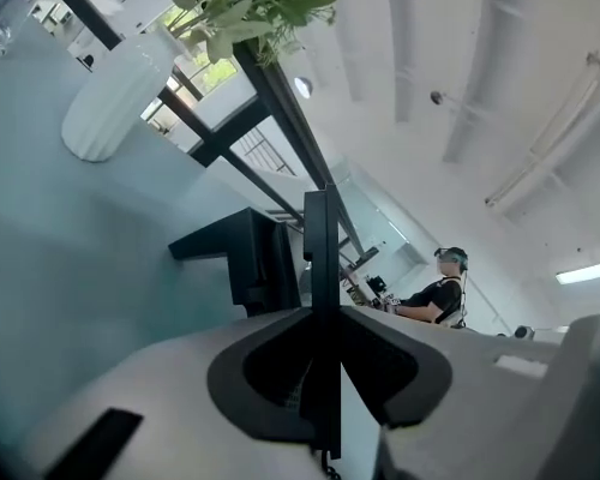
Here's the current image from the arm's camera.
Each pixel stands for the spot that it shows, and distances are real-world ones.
The distance separating point (485, 124) and point (322, 90) is roughly 4.5 metres.
The camera sees point (322, 90) at a depth of 4.3 metres.
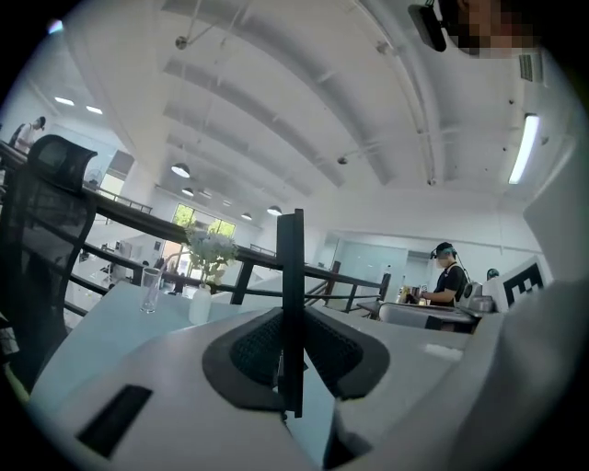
The distance separating point (331, 211) and point (396, 162) is roughly 2.3 metres.
The camera sees point (225, 218) at a depth of 6.3 metres.
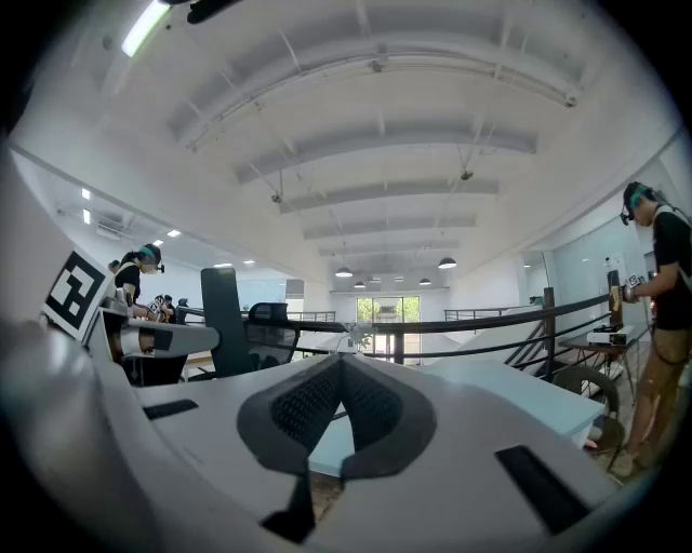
The distance separating point (453, 206) and point (463, 210) is roughly 0.4 metres.
The camera sees point (453, 206) at a depth of 3.7 metres.
